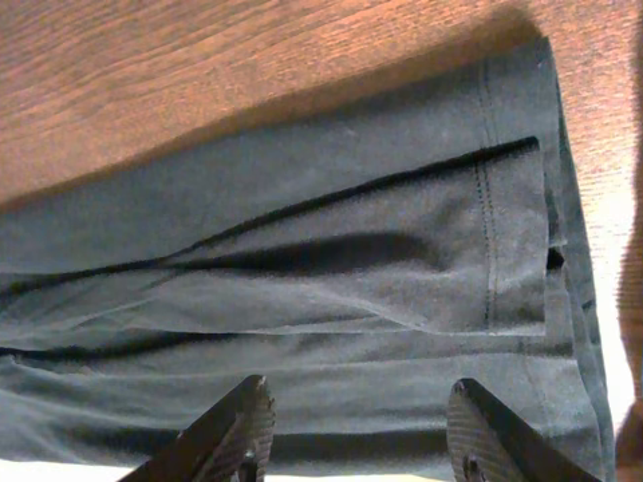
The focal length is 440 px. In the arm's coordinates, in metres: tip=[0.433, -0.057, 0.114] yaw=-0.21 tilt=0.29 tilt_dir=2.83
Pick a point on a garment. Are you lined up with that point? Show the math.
Garment: at (340, 253)
Going straight down, the gripper lands at: (430, 226)
Gap right in the picture ~ -0.042 m
Gap up in the picture ~ -0.019 m
Picture right, in the arm's axes = (cos(yaw), sin(yaw)) = (cos(-0.21), sin(-0.21)) = (0.978, -0.208)
Picture up, in the arm's axes = (-sin(yaw), cos(yaw)) = (0.208, 0.978)
Move = gap right * picture right + gap up * picture up = -0.042 * (0.978, -0.208) + (-0.019) * (0.208, 0.978) = (-0.045, -0.010) m
New position = tip + move = (0.433, -0.057) + (-0.045, -0.010) = (0.388, -0.067) m
Length of the move = sqrt((-0.045)**2 + (-0.010)**2) = 0.046 m
Lined up (within 0.02 m)? 0.046 >= 0.02, so no
